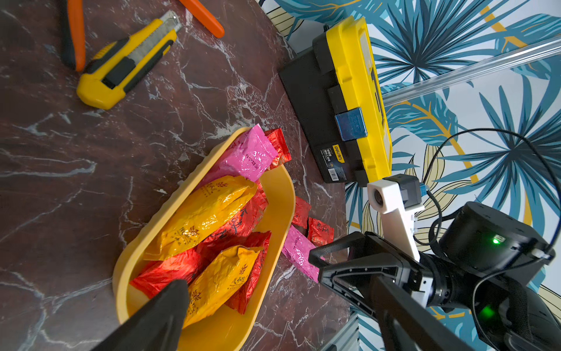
depth at the red tea bag at (302, 208) (centimetres) ... 44
the yellow cutter knife depth (from camera) (centimetres) ... 19
estimated width of the orange-yellow tea bag at (213, 204) (centimetres) ... 4
camera-nearest of the orange-yellow tea bag at (213, 204) and the shallow yellow plastic storage box at (221, 333) ... orange-yellow tea bag
true distance the yellow cutter knife at (115, 70) to the red tea bag at (302, 208) (centimetres) ... 36
